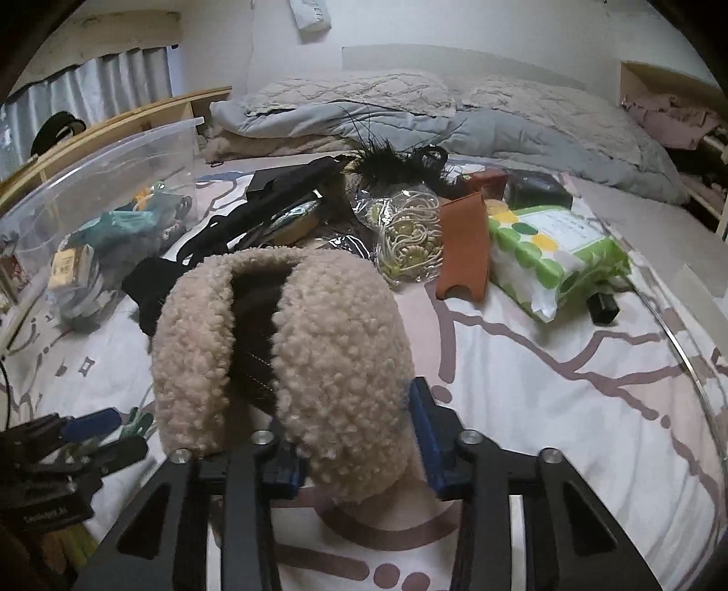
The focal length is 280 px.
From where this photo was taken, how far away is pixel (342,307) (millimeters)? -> Estimated at 96 millimeters.
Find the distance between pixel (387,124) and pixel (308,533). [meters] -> Approximately 0.848 meters.
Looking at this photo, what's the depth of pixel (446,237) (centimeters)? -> Depth: 24.8 centimeters.
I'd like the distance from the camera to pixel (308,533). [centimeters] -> About 10.4 centimeters.
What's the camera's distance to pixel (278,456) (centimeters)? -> Roughly 7.5 centimeters.
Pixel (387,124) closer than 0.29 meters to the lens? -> No.
